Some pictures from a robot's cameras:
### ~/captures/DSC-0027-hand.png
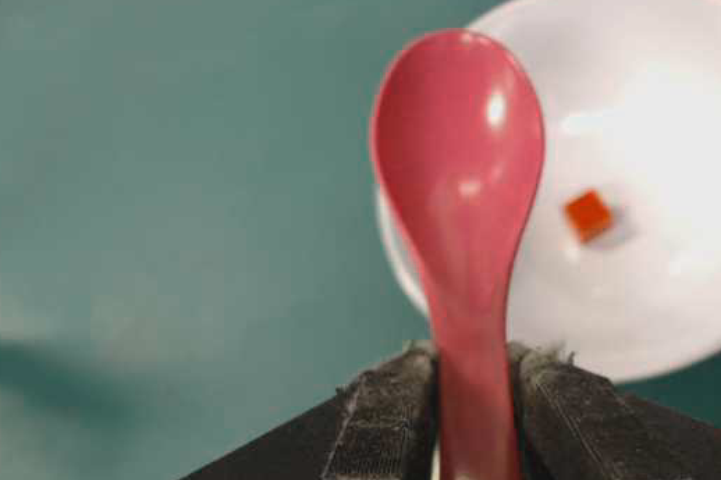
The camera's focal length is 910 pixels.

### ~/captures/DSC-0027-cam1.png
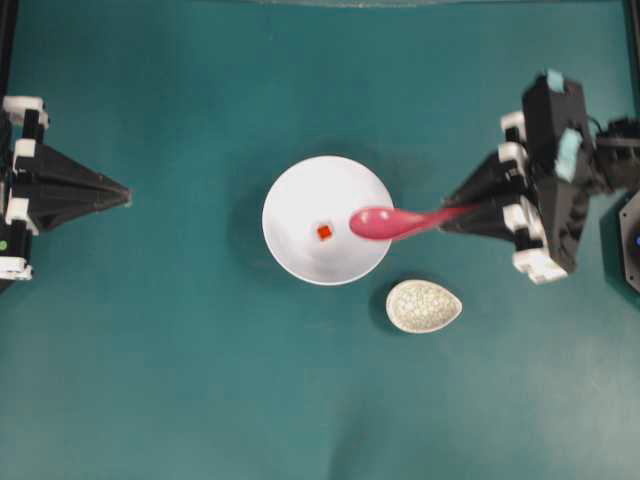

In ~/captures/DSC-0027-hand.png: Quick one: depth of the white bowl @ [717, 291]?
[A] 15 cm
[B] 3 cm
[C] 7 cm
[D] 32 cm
D

